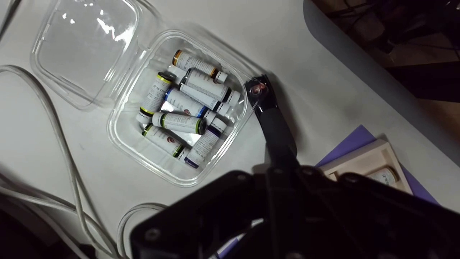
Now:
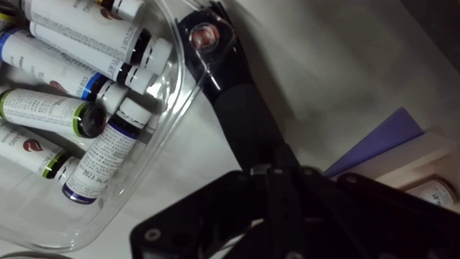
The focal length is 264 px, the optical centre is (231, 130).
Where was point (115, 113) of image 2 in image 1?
[210, 124]
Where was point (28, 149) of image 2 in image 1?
[169, 141]
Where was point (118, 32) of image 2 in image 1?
[219, 88]
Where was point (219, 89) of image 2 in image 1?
[262, 112]
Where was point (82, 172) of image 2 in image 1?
[195, 151]
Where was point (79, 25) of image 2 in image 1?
[204, 86]
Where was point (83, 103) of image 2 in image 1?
[199, 119]
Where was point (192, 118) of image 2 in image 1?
[246, 129]
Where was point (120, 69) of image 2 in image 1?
[216, 104]
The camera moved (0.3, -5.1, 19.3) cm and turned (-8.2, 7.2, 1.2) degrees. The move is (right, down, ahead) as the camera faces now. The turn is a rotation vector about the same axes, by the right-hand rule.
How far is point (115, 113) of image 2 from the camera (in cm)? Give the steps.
In image 1: (210, 124)
Lens distortion: small
Corrected for the turn = (210, 124) rotated by (8.2, -7.2, -1.2) degrees = (175, 86)
Parallax in x = 175 - 115 = 60 px
Pixels from centre = 175 - 231 = -56 px
Depth = (focal length · move right - pixels from centre · move ahead) / parallax = (264 · 0.3 - (-56) · 19.3) / 60 = (79.2 - (-1080.8)) / 60 = 1160 / 60 = 19.3 cm
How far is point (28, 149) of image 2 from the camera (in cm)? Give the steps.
In image 1: (169, 141)
Lens distortion: small
Corrected for the turn = (169, 141) rotated by (8.2, -7.2, -1.2) degrees = (132, 104)
Parallax in x = 132 - 28 = 104 px
Pixels from centre = 132 - 231 = -99 px
Depth = (focal length · move right - pixels from centre · move ahead) / parallax = (264 · 0.3 - (-99) · 19.3) / 104 = (79.2 - (-1910.7)) / 104 = 1989.9 / 104 = 19.1 cm
